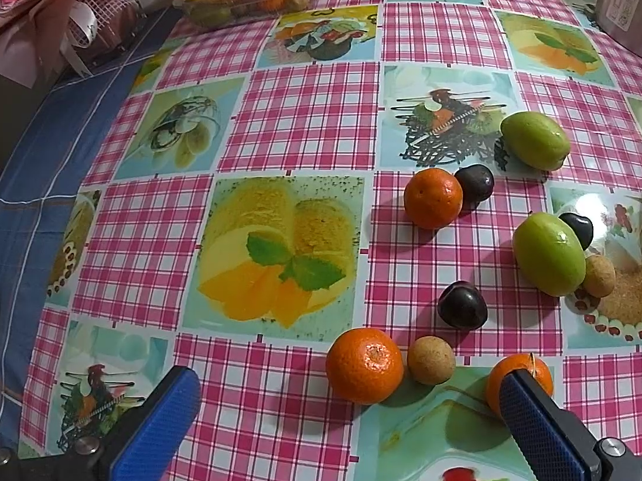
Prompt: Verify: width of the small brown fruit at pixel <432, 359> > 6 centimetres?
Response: no

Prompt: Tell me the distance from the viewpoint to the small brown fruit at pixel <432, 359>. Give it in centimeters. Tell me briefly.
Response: Roughly 17.5 centimetres from the viewpoint.

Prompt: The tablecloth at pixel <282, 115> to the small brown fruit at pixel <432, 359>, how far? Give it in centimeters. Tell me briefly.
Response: roughly 22.7 centimetres

